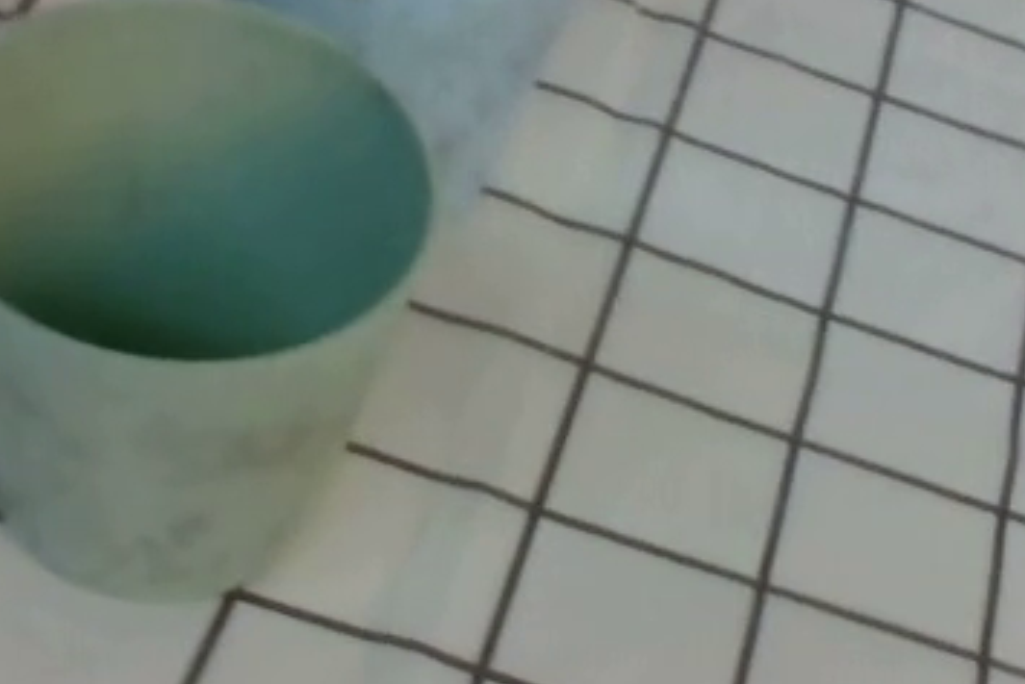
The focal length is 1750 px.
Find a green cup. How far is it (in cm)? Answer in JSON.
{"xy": [166, 295], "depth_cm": 32.4}
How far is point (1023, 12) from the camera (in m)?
0.482
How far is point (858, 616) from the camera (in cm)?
35.5
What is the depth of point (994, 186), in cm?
44.0
